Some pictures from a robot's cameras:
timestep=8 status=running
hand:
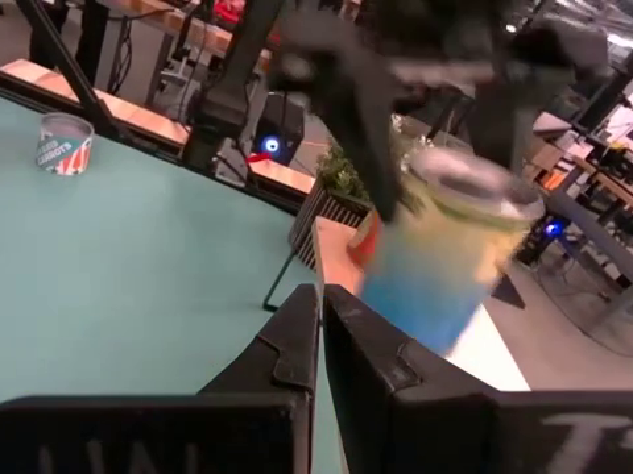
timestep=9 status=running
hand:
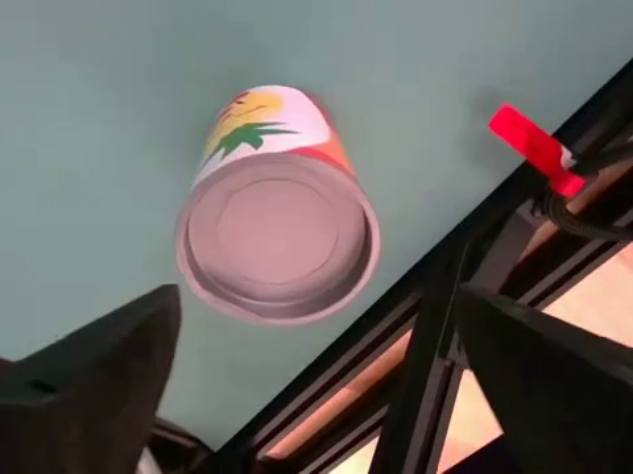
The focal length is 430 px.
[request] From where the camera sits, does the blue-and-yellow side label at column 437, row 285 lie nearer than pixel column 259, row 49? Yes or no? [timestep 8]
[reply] yes
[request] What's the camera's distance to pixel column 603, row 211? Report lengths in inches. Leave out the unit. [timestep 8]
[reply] 139.0
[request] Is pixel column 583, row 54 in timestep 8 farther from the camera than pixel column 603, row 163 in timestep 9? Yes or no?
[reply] yes
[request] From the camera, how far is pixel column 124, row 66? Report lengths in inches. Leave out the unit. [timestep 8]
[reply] 66.3
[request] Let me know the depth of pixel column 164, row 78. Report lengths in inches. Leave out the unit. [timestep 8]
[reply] 98.7
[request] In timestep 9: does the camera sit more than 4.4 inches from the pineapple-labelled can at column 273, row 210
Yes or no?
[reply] yes
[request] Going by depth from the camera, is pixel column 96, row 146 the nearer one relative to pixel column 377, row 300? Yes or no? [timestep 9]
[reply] yes
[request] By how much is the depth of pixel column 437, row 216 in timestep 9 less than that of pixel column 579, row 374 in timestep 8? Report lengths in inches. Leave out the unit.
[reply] 88.2
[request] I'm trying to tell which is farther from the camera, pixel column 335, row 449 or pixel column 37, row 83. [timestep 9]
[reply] pixel column 335, row 449
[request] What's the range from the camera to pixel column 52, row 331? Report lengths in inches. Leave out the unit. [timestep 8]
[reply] 14.7
